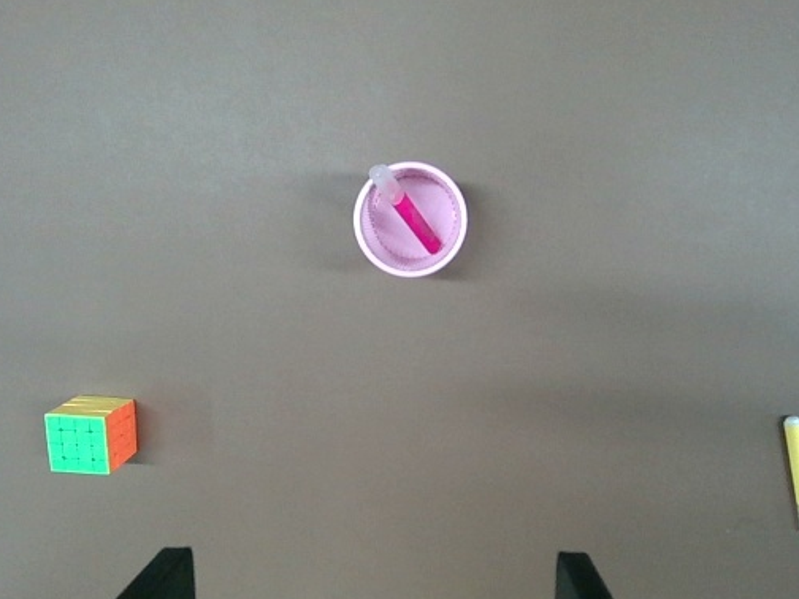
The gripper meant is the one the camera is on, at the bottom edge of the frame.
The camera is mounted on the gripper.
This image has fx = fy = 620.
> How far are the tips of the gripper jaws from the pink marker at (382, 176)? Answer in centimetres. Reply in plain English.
The gap from the gripper tips to the pink marker at (382, 176) is around 36.5 centimetres.
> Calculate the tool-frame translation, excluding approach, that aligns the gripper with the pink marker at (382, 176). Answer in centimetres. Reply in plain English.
In the gripper's frame, pointing the fingers straight at the pink marker at (382, 176) calls for a shift of 1.4 centimetres left and 17.2 centimetres up.
